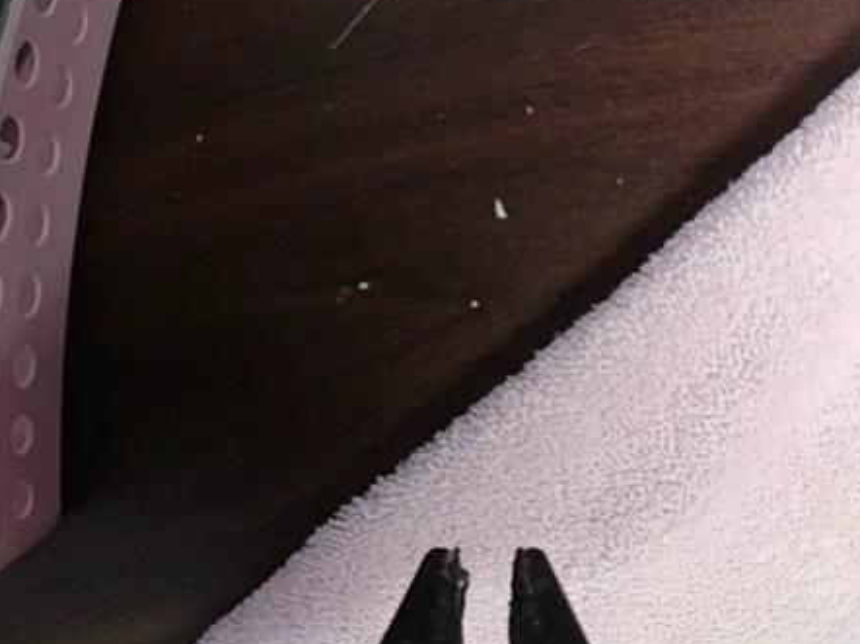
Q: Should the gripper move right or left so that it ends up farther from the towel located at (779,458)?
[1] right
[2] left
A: 2
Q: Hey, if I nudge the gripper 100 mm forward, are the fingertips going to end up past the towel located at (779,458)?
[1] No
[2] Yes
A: 2
